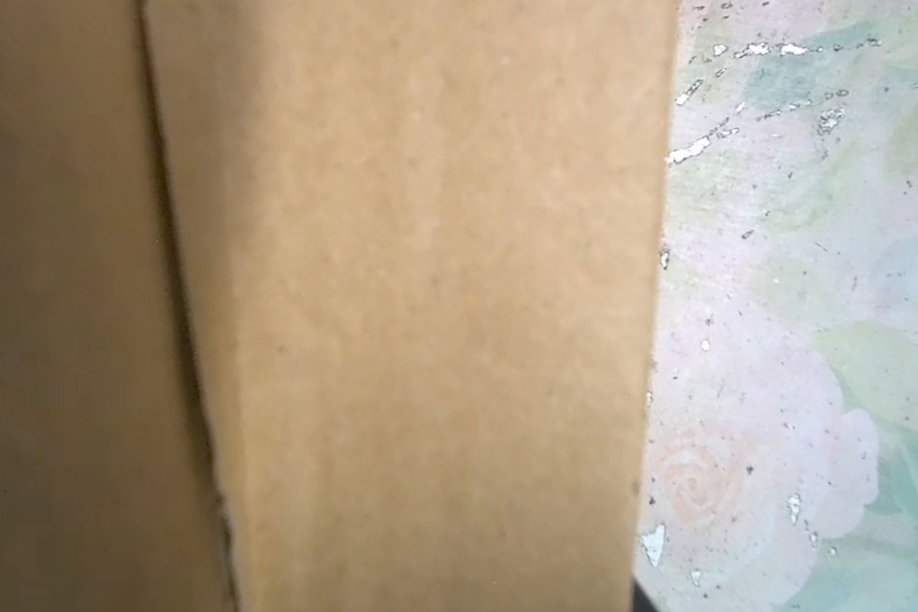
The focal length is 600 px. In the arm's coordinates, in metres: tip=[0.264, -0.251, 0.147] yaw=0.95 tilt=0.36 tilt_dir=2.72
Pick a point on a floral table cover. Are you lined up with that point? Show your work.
Floral table cover: pixel (897, 100)
Going straight down, the gripper lands at: (449, 318)
Error right in the image ≈ 0.159 m
Error up in the image ≈ 0.077 m
Image right, in the arm's axes = (cos(yaw), sin(yaw)) = (cos(0.95), sin(0.95)) = (0.582, 0.813)
Image up, in the arm's axes = (-sin(yaw), cos(yaw)) = (-0.813, 0.582)
Move = error right × image right + error up × image up = 0.159 × (0.582, 0.813) + 0.077 × (-0.813, 0.582) = (0.030, 0.174) m
Goal = tip + move = (0.264, -0.251) + (0.030, 0.174) = (0.294, -0.077) m
Length of the move = √(0.030² + 0.174²) = 0.177 m
Lined up (within 0.02 m)? 0.177 ≥ 0.02, so no
